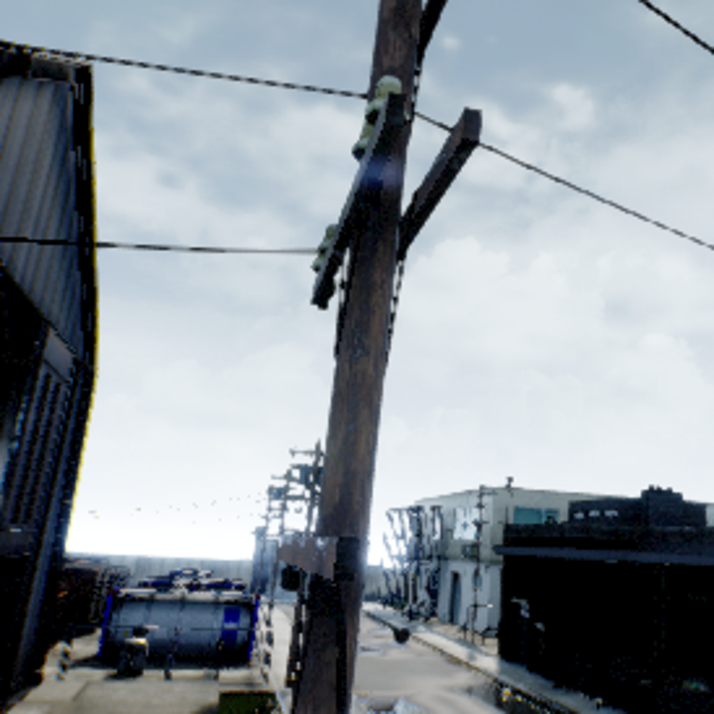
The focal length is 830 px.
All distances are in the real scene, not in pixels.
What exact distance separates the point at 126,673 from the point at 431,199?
37382mm

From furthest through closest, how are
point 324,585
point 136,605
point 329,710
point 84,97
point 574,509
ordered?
point 574,509, point 136,605, point 84,97, point 329,710, point 324,585

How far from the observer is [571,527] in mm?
40824

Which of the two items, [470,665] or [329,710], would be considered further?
[470,665]

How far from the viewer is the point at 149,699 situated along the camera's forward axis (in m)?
30.7

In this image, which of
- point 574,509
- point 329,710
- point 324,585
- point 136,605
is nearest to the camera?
point 324,585

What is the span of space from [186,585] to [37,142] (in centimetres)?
3684

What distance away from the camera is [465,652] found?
165 feet

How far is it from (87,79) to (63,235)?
15.0ft

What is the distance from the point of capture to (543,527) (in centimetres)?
4364

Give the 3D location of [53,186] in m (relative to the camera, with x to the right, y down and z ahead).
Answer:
(-7.62, -4.64, 23.38)

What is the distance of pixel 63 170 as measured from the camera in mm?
24165

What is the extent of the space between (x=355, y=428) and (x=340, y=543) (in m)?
1.14

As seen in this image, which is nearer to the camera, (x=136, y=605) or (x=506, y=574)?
(x=136, y=605)

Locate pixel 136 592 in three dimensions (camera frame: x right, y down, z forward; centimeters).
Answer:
(-976, 1085, 4404)

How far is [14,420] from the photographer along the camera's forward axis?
1304 inches

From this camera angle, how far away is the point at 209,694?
31847 mm

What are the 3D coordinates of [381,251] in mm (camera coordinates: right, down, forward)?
(140, -478, 3674)

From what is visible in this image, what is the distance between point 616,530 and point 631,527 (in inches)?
34.8

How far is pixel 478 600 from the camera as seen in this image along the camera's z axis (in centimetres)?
6158

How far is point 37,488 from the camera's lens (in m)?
27.6

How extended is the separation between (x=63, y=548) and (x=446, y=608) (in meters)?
42.7

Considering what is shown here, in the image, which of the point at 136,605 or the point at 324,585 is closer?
the point at 324,585
